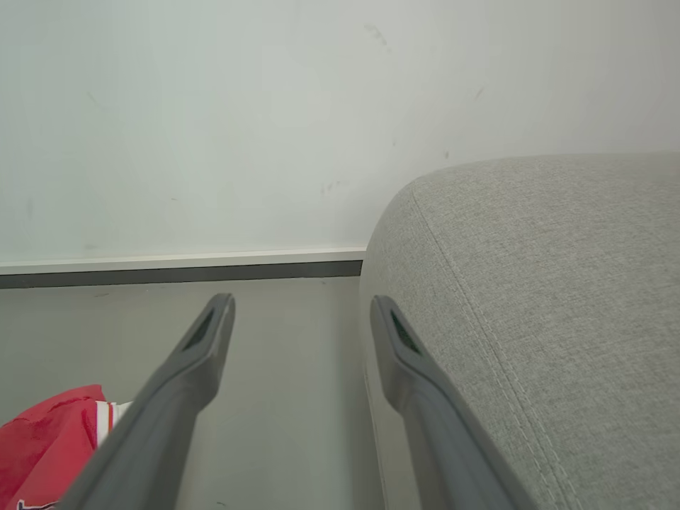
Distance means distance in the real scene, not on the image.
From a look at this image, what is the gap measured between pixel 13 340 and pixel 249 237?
0.476 meters

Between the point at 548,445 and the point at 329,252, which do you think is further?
the point at 329,252

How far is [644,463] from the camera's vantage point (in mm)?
129

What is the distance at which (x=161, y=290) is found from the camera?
675mm

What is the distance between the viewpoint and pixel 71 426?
261 mm

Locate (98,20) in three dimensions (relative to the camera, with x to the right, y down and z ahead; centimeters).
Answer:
(-31.7, -31.1, 43.8)

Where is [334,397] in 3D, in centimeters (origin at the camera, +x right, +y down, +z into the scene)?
(-0.9, 21.0, 50.1)

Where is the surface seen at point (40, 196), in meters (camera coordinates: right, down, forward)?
(-0.530, -0.107, 0.565)

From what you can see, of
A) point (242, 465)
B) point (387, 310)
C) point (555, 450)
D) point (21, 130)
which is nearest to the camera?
point (387, 310)

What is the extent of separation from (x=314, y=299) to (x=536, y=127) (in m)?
0.459

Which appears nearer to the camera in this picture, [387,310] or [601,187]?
[387,310]

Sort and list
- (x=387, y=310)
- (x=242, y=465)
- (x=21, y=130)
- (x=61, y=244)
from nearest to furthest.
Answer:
1. (x=387, y=310)
2. (x=242, y=465)
3. (x=21, y=130)
4. (x=61, y=244)

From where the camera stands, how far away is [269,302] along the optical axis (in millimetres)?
656

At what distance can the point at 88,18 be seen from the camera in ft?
1.428

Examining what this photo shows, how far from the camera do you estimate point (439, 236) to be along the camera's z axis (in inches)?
10.94

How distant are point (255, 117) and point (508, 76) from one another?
369mm

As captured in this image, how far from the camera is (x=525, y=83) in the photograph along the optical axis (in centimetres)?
53.4

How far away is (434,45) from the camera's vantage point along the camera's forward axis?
1.628ft

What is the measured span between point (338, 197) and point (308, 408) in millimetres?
350

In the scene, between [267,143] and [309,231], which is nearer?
[267,143]

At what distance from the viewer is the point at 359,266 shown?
70.1 centimetres

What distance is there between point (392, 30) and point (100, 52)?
1.305ft

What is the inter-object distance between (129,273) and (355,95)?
0.543 metres
